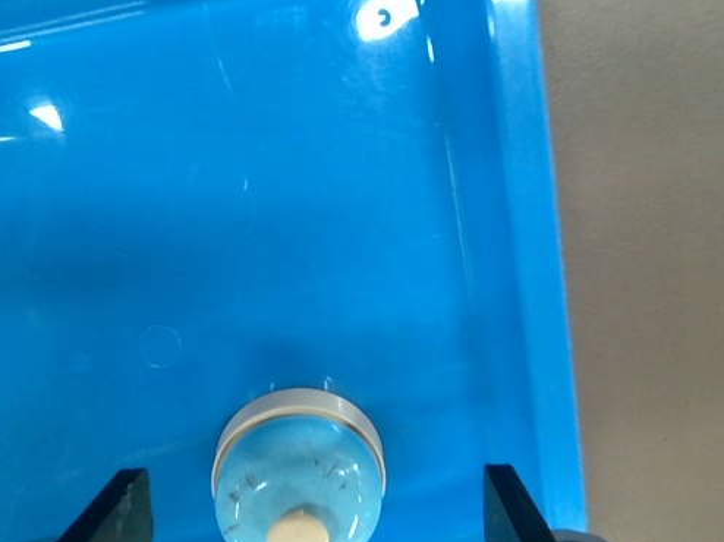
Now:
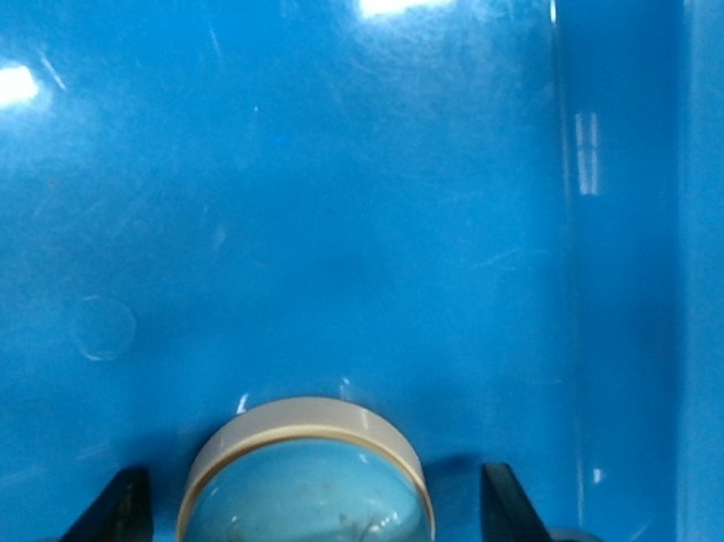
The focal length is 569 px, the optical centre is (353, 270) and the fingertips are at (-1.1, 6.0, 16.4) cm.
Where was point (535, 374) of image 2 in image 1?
[453, 367]
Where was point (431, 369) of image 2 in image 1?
[383, 367]
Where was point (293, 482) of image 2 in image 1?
[285, 441]
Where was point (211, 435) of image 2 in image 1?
[233, 415]
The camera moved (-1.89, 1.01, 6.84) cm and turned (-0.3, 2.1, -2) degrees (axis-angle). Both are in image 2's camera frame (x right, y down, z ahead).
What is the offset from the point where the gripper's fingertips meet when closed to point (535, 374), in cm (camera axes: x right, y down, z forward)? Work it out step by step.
In image 1: (453, 367)
Lens distortion: small
Corrected for the turn = (453, 367) rotated by (0.3, -2.1, 2) degrees = (428, 366)
Parallax in x = 428 − 535 = -107 px
Pixels from centre = 428 − 353 = 75 px
Depth = (focal length × move right − pixels from centre × move ahead) / parallax = (569 × (-1.89) − 75 × 6.84) / (-107) = (-1075.41 − 513) / (-107) = -1588.41 / (-107) = 14.8 cm
Right of the camera = (x − centre x) × depth / focal length = (535 − 353) × 14.8 / 569 = 4.7 cm
Down from the camera = (y − centre y) × depth / focal length = (374 − 270) × 14.8 / 569 = 2.7 cm
Offset = (right, down, depth) − fingertips = (4.7, 2.7, 14.8) − (-1.1, 6.0, 16.4) = (5.8, -3.3, -1.6) cm
Is that point where the fingertips would close? no
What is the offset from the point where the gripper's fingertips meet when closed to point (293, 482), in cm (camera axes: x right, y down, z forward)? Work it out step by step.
In image 1: (285, 441)
Lens distortion: small
Corrected for the turn = (285, 441) rotated by (0.3, -2.1, 2) degrees = (258, 436)
Parallax in y = 436 − 482 = -46 px
Pixels from centre = 436 − 270 = 166 px
Depth = (focal length × move down − pixels from centre × move ahead) / parallax = (569 × 1.01 − 166 × 6.84) / (-46) = (574.69 − 1135.44) / (-46) = -560.75 / (-46) = 12.2 cm
Right of the camera = (x − centre x) × depth / focal length = (293 − 353) × 12.2 / 569 = -1.3 cm
Down from the camera = (y − centre y) × depth / focal length = (482 − 270) × 12.2 / 569 = 4.5 cm
Offset = (right, down, depth) − fingertips = (-1.3, 4.5, 12.2) − (-1.1, 6.0, 16.4) = (-0.2, -1.5, -4.2) cm
Is that point where the fingertips would close? no
